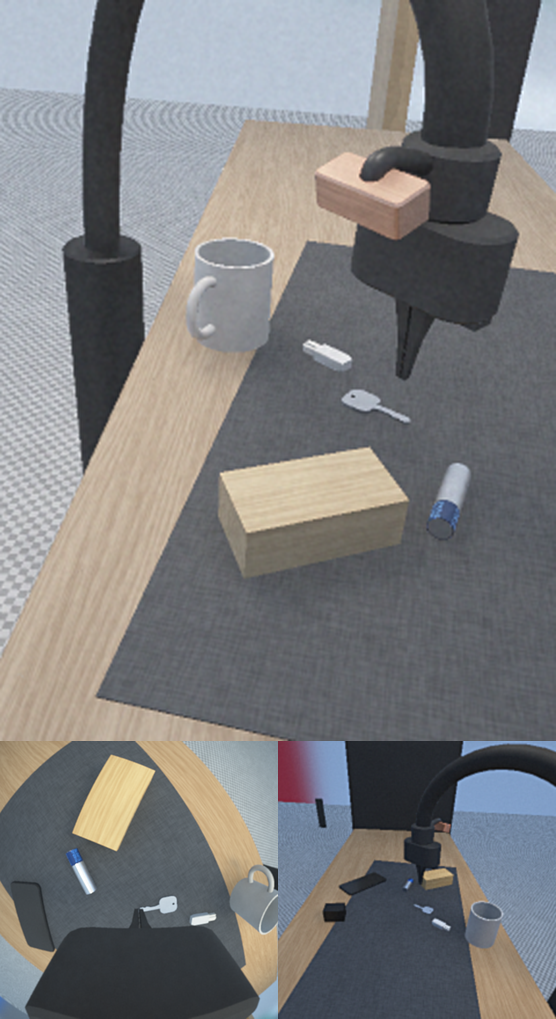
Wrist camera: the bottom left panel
Operator: What is the depth gap between the gripper fingertips and the battery, along the approach direction only? In inches, please.
Robot: 1.5 inches.
Operator: Side of the battery with respect to the end effector: left or right?
Robot: Left.
Operator: Is 3.7 inches more than the distance from the fingertips to the plug? True or false?
Robot: False.
Operator: Please report the up or down distance, in the wrist camera image, between the gripper's pointing line and the phone. In inches, please.
Robot: Down by 1.7 inches.
